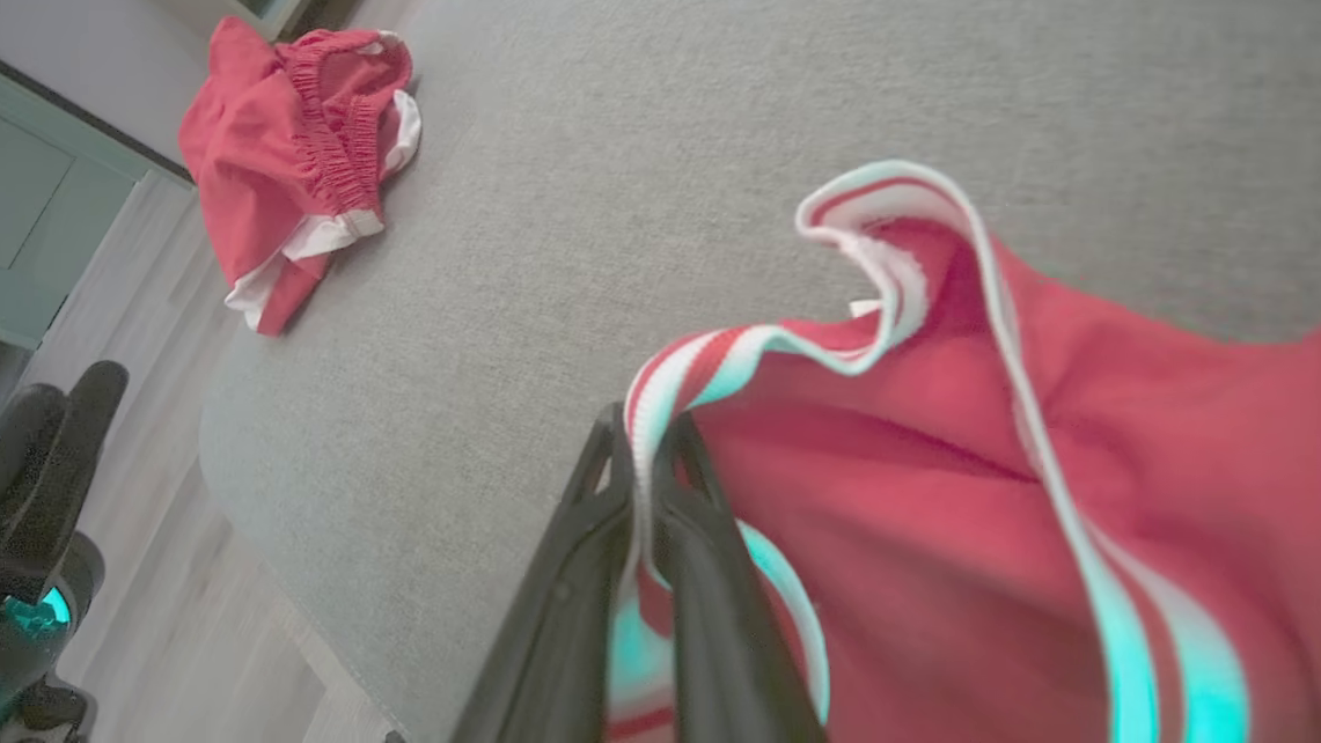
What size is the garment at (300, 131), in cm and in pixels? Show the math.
Actual span ≈ 19.0 cm
Edges: (238, 309), (335, 33)
Span in the image = √((335 − 238)² + (309 − 33)²) = 293 px
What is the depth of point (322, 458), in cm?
31.4
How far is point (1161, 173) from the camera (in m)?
0.14
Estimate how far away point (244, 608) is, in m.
0.92
